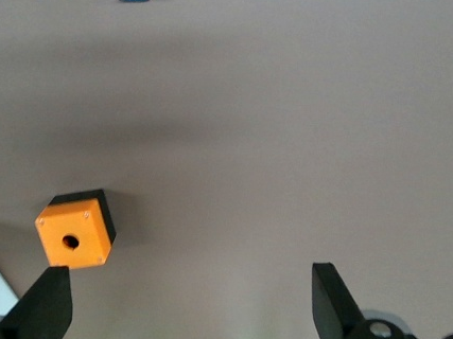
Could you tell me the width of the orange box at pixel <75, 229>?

I'd estimate 9.4 cm.

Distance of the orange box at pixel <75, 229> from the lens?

Approximately 51.8 cm.

